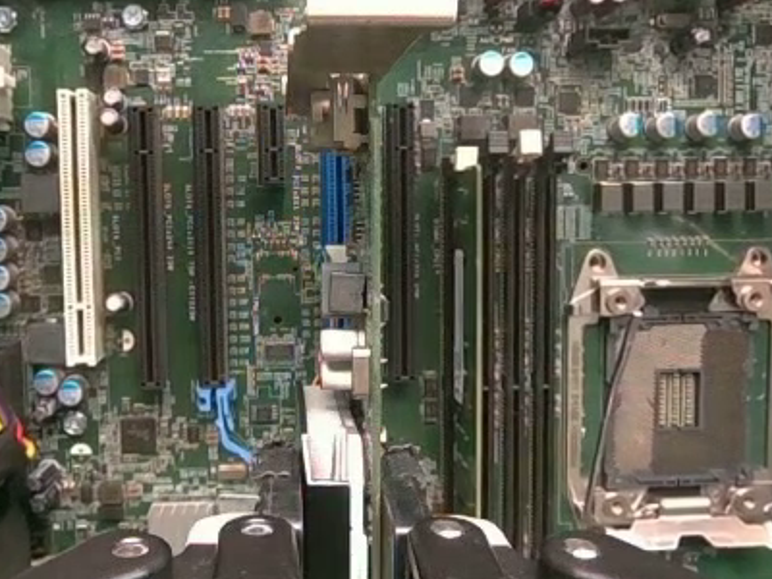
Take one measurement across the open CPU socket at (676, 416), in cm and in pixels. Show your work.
Actual size ≈ 8.9 cm
Edges: (676, 276), (676, 545)
Size in pixels = 545 - 276 = 269 px
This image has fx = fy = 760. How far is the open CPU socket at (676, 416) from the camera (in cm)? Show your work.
Depth = focal length * actual size / size in pixels = 760 * 8.9 / 269 = 25.1 cm
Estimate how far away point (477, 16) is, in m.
0.249
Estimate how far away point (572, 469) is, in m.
0.257
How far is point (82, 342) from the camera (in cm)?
23.7
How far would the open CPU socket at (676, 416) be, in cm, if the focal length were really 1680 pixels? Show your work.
Depth = focal length * actual size / size in pixels = 1680 * 8.9 / 269 = 55.6 cm
